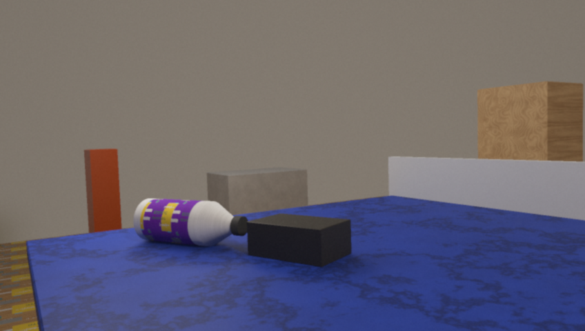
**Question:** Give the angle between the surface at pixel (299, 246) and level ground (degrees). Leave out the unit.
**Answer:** 90

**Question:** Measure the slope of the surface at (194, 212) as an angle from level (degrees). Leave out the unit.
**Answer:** 52

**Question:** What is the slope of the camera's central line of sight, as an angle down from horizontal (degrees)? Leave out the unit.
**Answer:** 4

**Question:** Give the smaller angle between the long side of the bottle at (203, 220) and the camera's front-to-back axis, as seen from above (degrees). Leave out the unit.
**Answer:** 62

